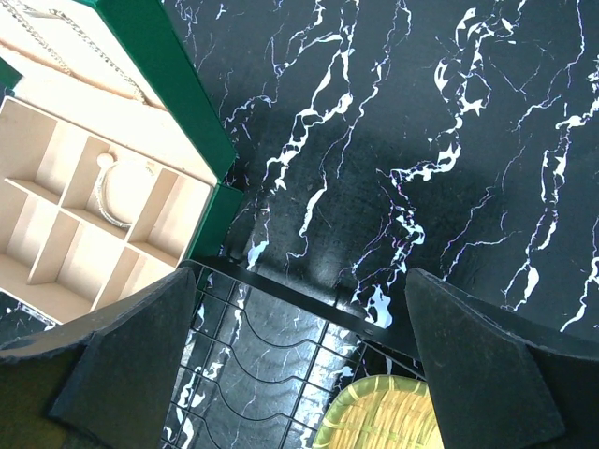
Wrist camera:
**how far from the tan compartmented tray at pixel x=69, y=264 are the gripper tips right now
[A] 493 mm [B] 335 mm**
[B]

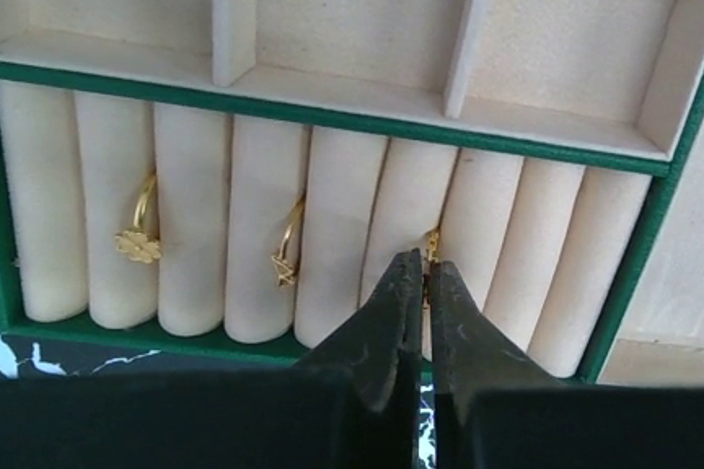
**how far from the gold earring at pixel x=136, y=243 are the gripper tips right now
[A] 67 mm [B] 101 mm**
[A]

